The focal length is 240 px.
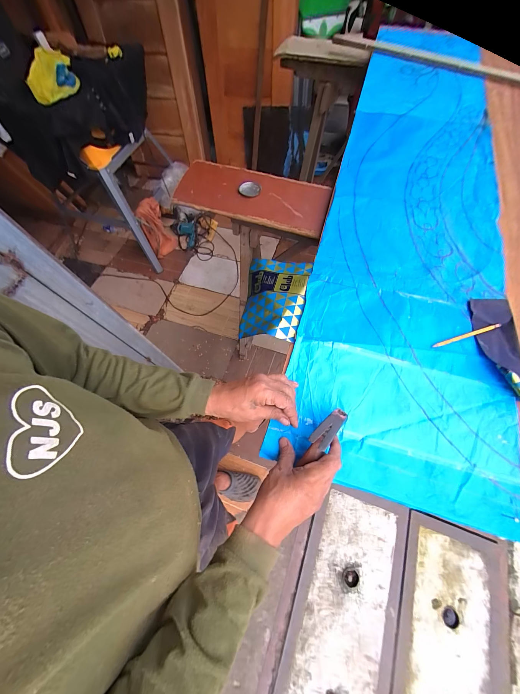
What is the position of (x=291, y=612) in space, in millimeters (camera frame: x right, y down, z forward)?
(132, 1101, 983)

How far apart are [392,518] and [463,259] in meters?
1.177

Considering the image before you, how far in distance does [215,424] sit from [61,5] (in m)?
2.461

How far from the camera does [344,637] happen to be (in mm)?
956

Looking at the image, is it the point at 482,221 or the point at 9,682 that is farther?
the point at 482,221

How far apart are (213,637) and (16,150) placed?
181.3 centimetres

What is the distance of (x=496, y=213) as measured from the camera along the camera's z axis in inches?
22.58

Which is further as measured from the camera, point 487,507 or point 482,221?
point 482,221

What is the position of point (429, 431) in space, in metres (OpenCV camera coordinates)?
(0.290, 0.144, 0.404)

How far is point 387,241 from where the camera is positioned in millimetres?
564

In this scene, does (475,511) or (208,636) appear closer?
(208,636)

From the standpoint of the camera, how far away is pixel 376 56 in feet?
2.721

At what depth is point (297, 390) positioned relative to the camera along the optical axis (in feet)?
1.440

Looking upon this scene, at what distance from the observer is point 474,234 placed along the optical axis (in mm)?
556

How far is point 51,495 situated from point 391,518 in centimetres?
140.2

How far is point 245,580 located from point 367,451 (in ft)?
0.824

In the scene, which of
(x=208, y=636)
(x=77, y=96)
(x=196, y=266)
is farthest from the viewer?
(x=196, y=266)

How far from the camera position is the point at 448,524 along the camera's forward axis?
112.9 cm

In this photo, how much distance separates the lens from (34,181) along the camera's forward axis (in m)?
1.622

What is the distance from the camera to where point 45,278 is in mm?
385

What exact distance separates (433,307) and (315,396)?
31.6 cm

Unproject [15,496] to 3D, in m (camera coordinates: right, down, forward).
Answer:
(-0.171, 0.105, 0.166)

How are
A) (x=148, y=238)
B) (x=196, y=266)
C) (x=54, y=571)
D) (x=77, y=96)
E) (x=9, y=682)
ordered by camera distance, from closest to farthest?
(x=9, y=682) < (x=54, y=571) < (x=77, y=96) < (x=148, y=238) < (x=196, y=266)
